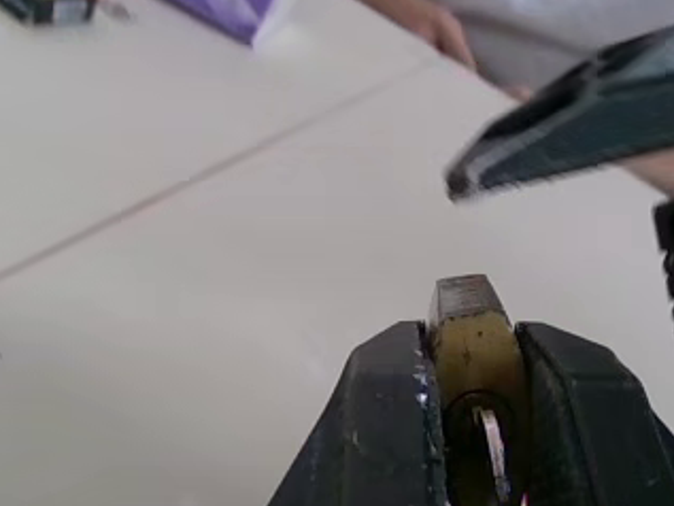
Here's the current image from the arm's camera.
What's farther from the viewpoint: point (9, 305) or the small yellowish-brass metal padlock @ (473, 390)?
I think point (9, 305).
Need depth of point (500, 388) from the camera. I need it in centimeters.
It's roughly 8.9 cm from the lens.
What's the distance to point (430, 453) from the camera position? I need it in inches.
Estimated at 2.8 in.
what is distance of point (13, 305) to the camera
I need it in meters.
About 0.267 m.
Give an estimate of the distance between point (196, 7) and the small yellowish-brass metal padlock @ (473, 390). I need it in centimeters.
Looks like 46.0 cm.
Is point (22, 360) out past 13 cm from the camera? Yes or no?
yes
